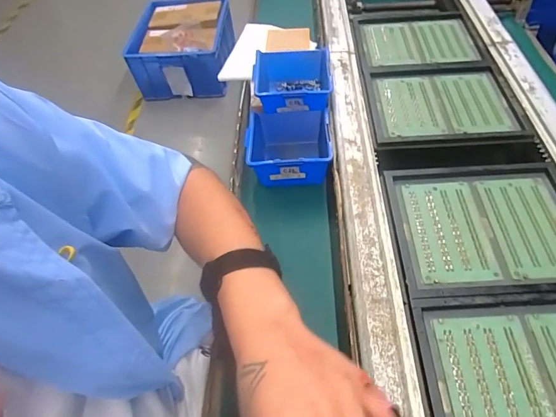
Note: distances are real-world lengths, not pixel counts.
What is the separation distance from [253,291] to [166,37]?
167.6cm

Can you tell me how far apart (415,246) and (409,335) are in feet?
0.346

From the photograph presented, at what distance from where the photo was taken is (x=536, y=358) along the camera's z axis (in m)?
0.347

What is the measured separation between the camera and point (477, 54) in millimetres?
639

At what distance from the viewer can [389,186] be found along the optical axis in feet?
1.612

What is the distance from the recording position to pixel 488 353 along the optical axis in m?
0.354

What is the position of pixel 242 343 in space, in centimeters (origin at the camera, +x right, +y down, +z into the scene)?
(-2.5, 9.7, 28.4)

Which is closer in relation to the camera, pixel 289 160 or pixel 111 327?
pixel 111 327

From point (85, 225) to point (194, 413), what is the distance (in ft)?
0.947

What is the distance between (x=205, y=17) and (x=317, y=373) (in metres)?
1.878

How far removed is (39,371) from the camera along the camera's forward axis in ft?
0.857

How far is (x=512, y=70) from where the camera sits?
601mm

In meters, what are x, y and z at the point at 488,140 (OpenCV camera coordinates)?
(0.294, -0.094, 0.519)

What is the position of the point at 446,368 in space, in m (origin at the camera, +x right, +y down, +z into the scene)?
(0.158, 0.150, 0.352)

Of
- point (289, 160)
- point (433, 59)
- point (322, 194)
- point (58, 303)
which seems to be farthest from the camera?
point (433, 59)

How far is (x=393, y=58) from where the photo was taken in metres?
0.653

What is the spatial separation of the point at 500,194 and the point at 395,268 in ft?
0.588

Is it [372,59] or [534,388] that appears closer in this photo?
[534,388]

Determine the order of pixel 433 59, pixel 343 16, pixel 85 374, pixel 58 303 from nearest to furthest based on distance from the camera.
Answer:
pixel 58 303 → pixel 85 374 → pixel 433 59 → pixel 343 16

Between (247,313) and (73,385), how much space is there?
0.419 feet

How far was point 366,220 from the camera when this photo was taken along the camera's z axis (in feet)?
1.492

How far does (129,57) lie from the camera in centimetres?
167.2

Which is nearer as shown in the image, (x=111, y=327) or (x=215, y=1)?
(x=111, y=327)
